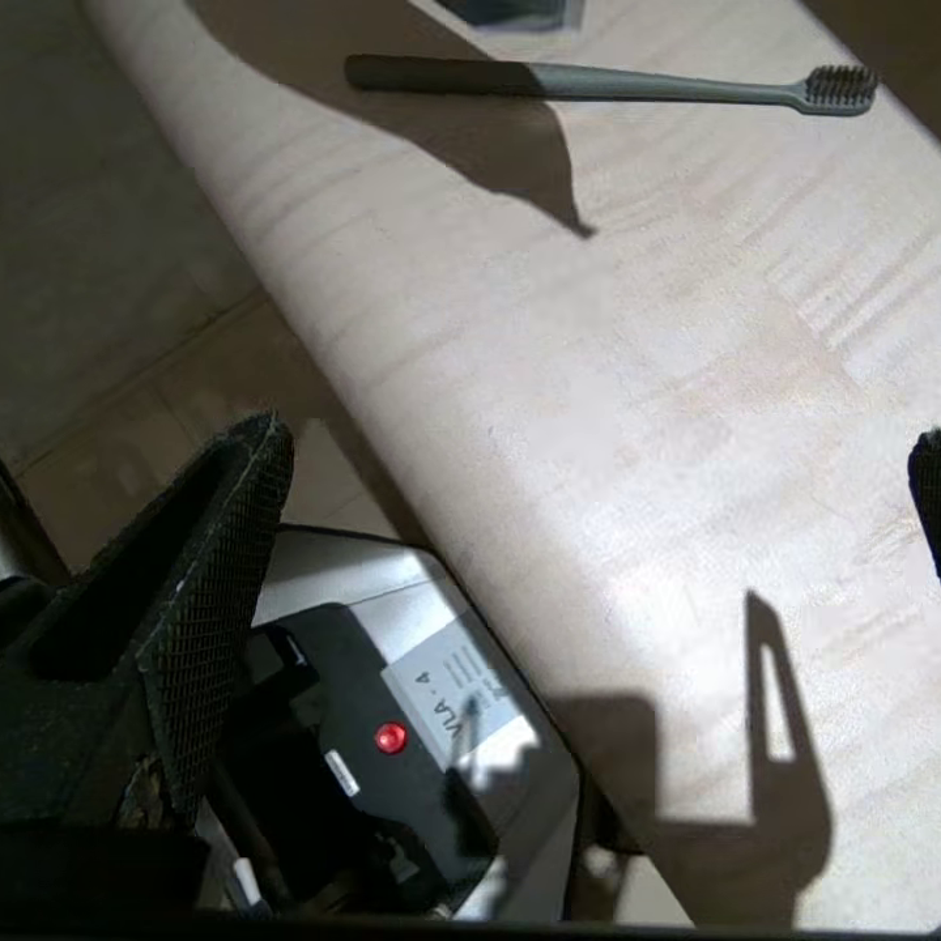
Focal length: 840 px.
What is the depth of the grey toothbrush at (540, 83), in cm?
28.6
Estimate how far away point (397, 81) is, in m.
0.290
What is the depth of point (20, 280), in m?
1.190
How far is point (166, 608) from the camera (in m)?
0.078
